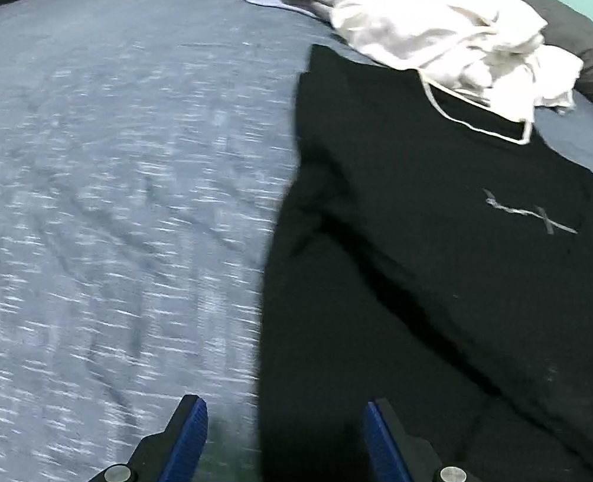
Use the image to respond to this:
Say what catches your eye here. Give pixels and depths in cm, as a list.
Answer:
- black shirt (431, 271): 20.8 cm
- blue bed sheet (17, 230): 17.2 cm

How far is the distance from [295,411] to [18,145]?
0.27 meters

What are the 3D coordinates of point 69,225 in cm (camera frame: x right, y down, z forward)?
(-13.0, -1.4, 18.1)

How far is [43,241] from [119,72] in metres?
0.20

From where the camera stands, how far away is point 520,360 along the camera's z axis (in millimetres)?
187

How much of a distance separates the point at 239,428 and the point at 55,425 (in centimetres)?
8.8

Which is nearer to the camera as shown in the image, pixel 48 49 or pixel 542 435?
pixel 542 435

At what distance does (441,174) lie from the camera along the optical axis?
26.8 cm

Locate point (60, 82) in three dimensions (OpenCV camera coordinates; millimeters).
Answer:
(-218, -164, 271)

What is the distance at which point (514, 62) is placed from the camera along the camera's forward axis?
39.5 centimetres

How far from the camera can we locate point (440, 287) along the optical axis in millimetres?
204

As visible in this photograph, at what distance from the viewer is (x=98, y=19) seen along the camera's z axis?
0.37 meters

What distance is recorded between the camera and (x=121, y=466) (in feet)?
0.22

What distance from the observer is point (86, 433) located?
0.411 feet

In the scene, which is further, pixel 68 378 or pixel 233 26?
pixel 233 26

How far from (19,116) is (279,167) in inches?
9.28

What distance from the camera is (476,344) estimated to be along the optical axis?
187 mm

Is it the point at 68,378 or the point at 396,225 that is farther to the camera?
the point at 396,225
